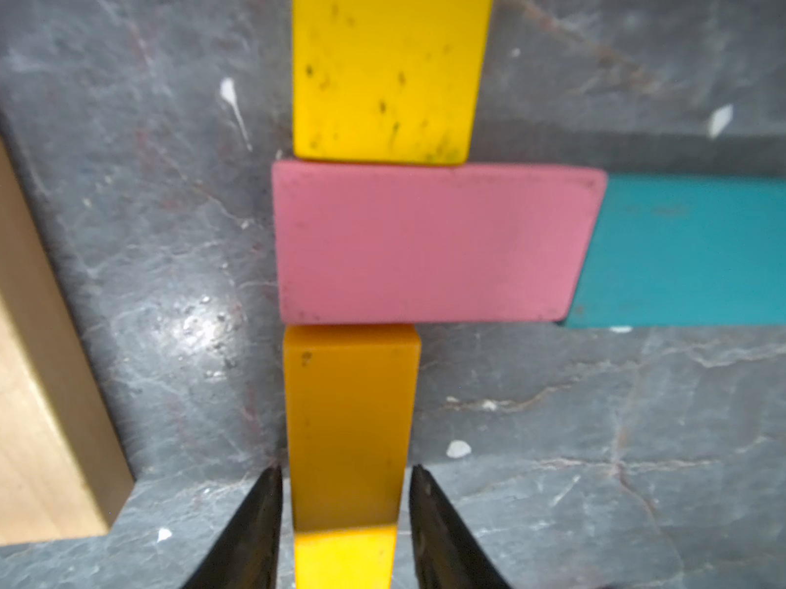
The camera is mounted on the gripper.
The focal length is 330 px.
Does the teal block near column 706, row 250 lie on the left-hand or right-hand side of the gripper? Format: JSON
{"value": "right"}

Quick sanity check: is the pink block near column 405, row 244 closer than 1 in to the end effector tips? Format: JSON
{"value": false}

